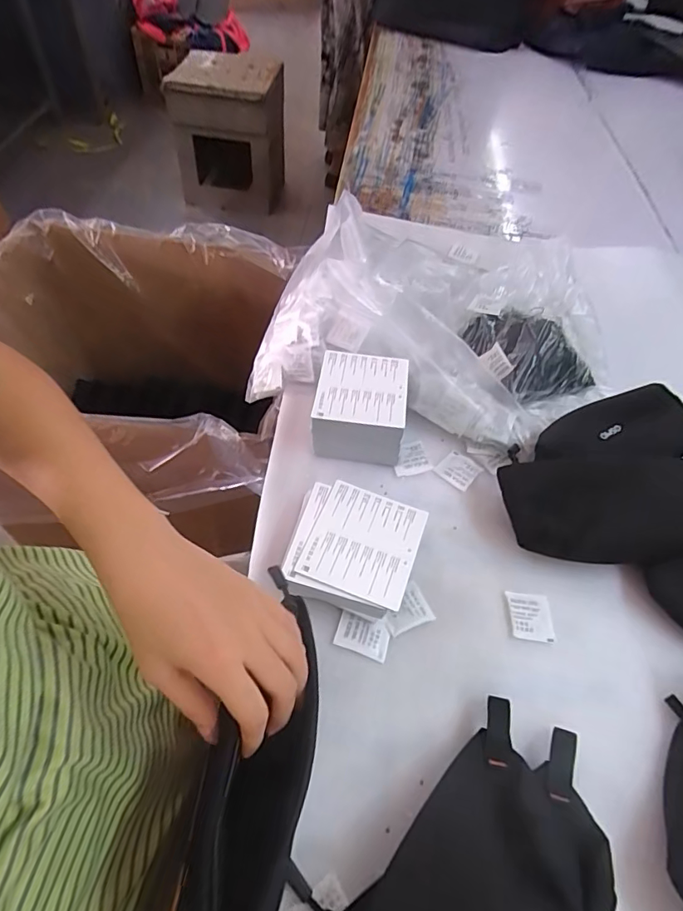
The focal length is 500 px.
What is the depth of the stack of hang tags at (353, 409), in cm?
52.3
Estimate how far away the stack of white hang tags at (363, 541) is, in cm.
43.7
